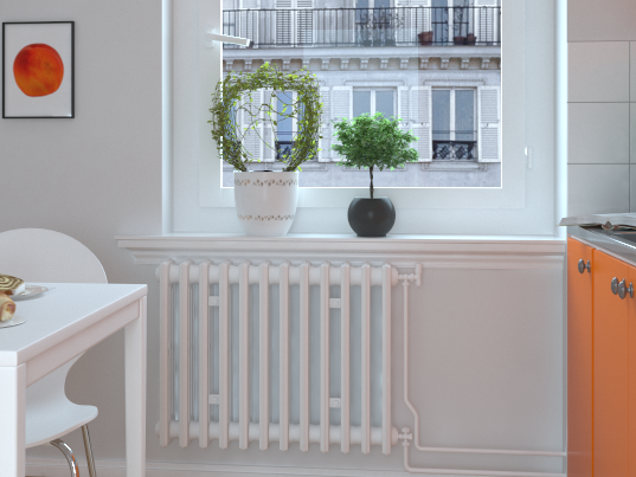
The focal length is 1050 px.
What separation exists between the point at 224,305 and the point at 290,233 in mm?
373

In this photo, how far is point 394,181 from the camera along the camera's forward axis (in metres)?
3.54

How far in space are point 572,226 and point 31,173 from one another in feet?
5.72

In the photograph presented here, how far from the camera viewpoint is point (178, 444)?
3.49 metres

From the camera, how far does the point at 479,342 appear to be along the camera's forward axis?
339cm

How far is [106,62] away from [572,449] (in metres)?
1.89

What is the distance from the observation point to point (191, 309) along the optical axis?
11.1ft

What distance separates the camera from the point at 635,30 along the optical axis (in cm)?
320

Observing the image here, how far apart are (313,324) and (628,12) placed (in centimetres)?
138

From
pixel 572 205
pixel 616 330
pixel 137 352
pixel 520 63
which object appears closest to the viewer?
pixel 137 352

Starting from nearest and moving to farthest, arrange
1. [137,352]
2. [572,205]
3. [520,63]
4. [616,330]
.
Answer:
[137,352], [616,330], [572,205], [520,63]

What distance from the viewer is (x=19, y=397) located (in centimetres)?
158

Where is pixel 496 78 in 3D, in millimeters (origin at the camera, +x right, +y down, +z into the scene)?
(593, -532, 3490)

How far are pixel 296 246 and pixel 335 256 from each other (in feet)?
0.43

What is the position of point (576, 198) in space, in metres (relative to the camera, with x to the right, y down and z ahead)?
(0.79, -0.13, 3.25)

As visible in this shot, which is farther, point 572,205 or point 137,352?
point 572,205

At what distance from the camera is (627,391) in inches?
96.5

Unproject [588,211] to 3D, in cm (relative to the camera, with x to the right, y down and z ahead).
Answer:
(82, -9, 325)

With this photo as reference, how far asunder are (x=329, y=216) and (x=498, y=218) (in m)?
0.56

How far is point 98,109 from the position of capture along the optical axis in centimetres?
342

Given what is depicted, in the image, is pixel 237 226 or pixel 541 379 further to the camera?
pixel 237 226

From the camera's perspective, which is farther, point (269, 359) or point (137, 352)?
point (269, 359)

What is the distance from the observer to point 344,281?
3269mm
